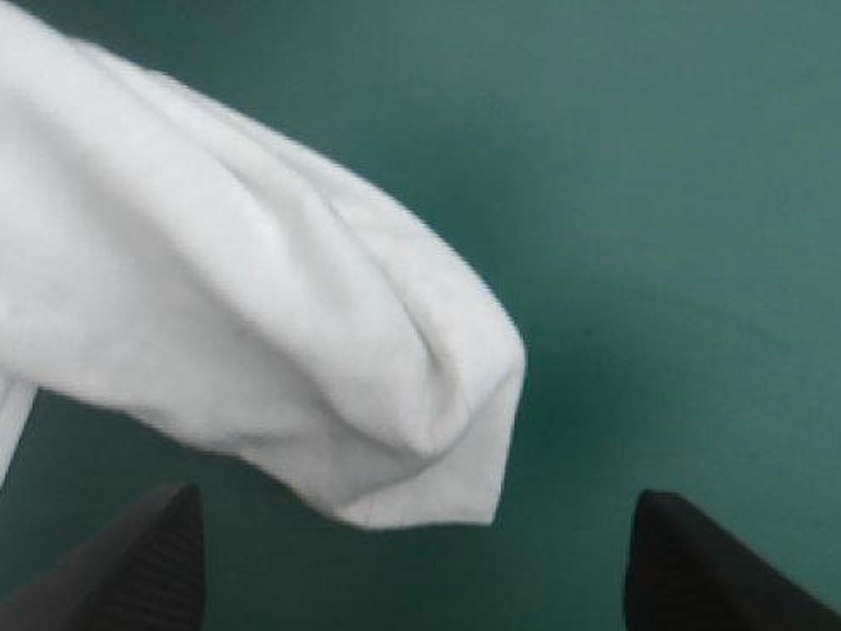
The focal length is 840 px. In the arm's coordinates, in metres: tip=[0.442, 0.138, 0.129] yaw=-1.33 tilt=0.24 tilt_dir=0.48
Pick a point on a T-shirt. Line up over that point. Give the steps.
T-shirt: pixel (376, 385)
Going straight down, the gripper lands at: (423, 475)
Gap right in the image ≈ -0.008 m
Gap up in the image ≈ 0.019 m
Image right, in the arm's axes = (cos(yaw), sin(yaw)) = (cos(-1.33), sin(-1.33)) = (0.238, -0.971)
Image up, in the arm's axes = (-sin(yaw), cos(yaw)) = (0.971, 0.238)
Move = gap right × image right + gap up × image up = -0.008 × (0.238, -0.971) + 0.019 × (0.971, 0.238) = (0.017, 0.012) m
Goal = tip + move = (0.442, 0.138) + (0.017, 0.012) = (0.459, 0.150) m
Distance to move = √(0.017² + 0.012²) = 0.021 m
Lined up before moving (within 0.02 m)? 0.021 ≥ 0.02, so no
